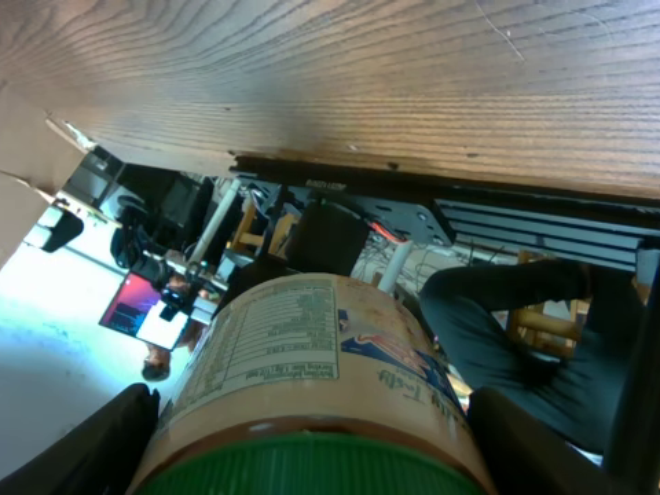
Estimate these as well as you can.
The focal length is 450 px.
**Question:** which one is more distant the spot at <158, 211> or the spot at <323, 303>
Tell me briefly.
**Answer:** Farther: the spot at <158, 211>

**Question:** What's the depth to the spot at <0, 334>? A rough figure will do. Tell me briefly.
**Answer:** The spot at <0, 334> sits about 12 ft away.

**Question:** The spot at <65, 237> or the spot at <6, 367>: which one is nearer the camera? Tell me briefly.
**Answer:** It's the spot at <65, 237>.

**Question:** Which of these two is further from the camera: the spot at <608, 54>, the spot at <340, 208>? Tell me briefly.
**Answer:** The spot at <340, 208>, by depth.

